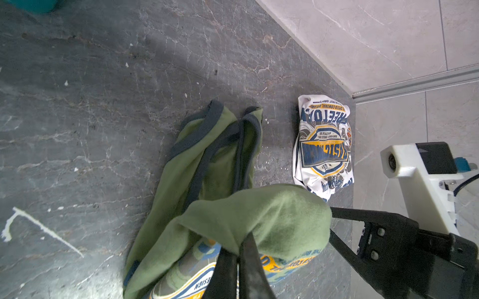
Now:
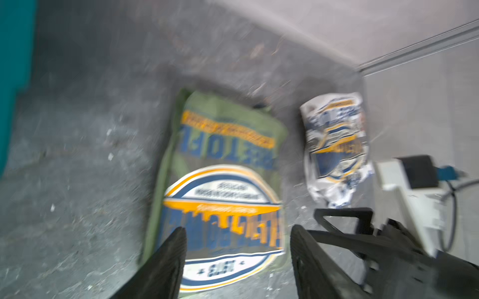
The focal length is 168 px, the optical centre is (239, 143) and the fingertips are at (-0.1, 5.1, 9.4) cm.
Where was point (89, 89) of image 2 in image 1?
[125, 3]
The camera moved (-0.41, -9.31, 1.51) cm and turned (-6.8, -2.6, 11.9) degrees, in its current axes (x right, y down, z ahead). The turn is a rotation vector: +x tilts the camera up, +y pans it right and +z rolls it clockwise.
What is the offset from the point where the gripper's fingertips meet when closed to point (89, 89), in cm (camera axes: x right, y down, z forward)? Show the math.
In image 1: (125, 3)
Lens distortion: small, but non-square pixels can throw off triangulation
Estimated depth ≈ 17.1 cm
Right of the camera ≈ -15.3 cm
Down from the camera ≈ -5.2 cm
Offset = (right, down, depth) - fingertips = (-15.3, -5.2, 17.1) - (-0.1, 5.1, 9.4) = (-15.2, -10.3, 7.7) cm
Between the fingers? no
